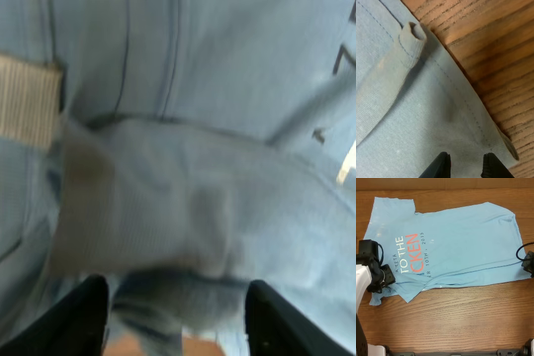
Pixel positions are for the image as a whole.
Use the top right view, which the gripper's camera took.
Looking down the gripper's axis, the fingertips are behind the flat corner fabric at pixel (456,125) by 3 centimeters.
